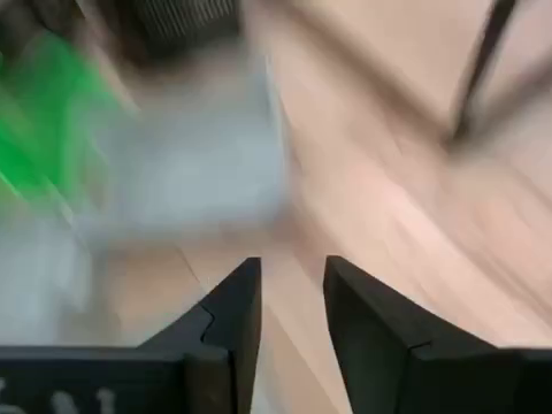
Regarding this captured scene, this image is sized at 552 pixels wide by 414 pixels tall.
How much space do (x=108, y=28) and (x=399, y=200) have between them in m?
0.355

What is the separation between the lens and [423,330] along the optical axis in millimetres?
64

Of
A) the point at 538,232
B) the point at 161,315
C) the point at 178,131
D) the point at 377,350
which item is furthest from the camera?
the point at 178,131

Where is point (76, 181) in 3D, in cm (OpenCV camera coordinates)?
(-21.8, -2.8, 39.5)

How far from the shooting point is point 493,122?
0.999ft

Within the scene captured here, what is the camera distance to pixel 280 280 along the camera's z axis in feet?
1.041

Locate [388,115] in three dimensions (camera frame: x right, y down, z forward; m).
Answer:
(0.097, -0.080, 0.327)

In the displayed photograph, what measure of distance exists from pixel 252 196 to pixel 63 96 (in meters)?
0.243

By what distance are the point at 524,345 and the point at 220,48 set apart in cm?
37.4

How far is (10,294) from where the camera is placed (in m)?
0.384

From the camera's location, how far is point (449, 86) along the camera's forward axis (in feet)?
0.925

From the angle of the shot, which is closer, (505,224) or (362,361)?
(362,361)

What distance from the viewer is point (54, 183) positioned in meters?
0.396

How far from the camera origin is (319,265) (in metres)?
0.313

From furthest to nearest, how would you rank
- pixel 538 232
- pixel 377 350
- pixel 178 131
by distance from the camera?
pixel 178 131
pixel 538 232
pixel 377 350

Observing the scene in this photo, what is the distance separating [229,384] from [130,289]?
0.326 m

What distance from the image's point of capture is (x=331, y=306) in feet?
0.312

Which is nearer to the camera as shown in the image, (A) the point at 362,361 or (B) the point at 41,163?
(A) the point at 362,361

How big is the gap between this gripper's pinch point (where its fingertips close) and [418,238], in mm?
217

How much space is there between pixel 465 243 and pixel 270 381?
0.188m

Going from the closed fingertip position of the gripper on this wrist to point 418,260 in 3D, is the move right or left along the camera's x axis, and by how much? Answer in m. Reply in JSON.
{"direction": "right", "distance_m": 0.105}

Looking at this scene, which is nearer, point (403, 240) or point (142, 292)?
point (403, 240)

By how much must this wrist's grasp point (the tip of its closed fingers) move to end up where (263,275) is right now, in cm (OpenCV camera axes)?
(-1.7, 4.0, 21.2)

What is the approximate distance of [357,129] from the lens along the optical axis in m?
0.332

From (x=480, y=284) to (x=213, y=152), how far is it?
0.834ft

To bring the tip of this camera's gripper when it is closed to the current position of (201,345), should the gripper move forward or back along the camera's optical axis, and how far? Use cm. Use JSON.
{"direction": "back", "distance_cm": 5.2}

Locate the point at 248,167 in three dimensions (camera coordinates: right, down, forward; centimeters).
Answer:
(-2.6, -3.7, 34.9)
